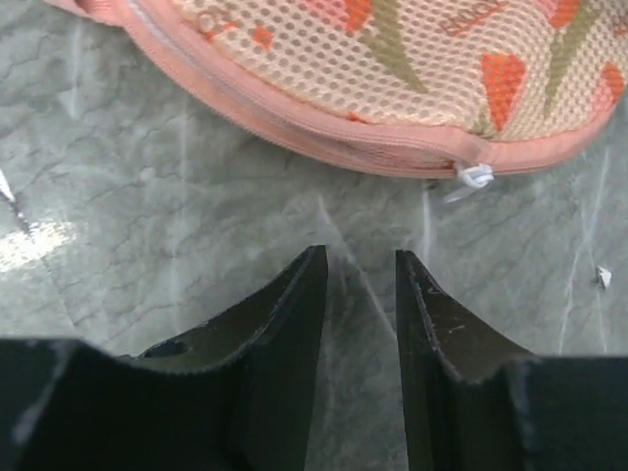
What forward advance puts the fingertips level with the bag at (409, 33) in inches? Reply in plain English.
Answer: Something like 1.5 inches.
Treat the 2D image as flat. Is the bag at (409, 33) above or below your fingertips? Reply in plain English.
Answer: The bag at (409, 33) appears above the fingertips in the 2D image.
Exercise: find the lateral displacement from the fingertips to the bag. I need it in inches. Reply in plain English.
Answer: Just about 0.5 inches to the right.
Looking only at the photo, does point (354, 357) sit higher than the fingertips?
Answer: No.
